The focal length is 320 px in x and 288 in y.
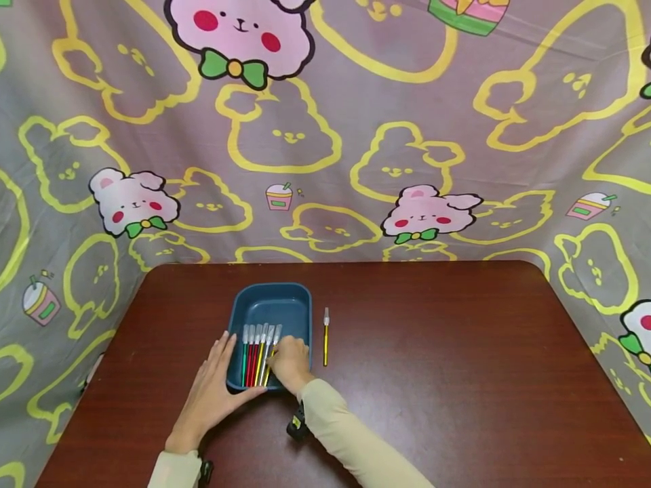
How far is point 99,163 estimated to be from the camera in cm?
60.3

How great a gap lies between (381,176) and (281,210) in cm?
23.2

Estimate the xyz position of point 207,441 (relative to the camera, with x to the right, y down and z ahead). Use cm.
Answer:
(-19.9, 37.1, 54.2)

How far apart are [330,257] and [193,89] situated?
0.502 metres

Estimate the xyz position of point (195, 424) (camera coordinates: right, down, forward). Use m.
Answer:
(-0.198, 0.305, 0.485)

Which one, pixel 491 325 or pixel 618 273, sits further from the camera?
pixel 491 325

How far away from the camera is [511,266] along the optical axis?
82.5cm

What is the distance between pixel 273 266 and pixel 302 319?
20.3 centimetres

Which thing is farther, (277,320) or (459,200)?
(277,320)

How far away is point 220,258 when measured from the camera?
82.9 cm

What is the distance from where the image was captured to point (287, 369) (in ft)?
1.644

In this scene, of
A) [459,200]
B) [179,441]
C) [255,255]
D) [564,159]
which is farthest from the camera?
[255,255]

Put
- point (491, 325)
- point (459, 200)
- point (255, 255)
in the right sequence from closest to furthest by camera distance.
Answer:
point (459, 200)
point (491, 325)
point (255, 255)

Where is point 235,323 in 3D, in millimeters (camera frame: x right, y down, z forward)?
(-190, 186, 677)

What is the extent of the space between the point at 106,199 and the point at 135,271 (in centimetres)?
21.7

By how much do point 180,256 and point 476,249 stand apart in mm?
752

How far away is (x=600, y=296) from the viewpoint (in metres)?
0.599

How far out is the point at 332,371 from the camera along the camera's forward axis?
0.629m

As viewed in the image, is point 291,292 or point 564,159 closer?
point 564,159

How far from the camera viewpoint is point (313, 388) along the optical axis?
0.468 metres

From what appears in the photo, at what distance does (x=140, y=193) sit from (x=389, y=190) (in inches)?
20.64

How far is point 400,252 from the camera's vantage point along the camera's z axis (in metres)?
0.791

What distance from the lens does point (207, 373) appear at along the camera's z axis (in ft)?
1.827
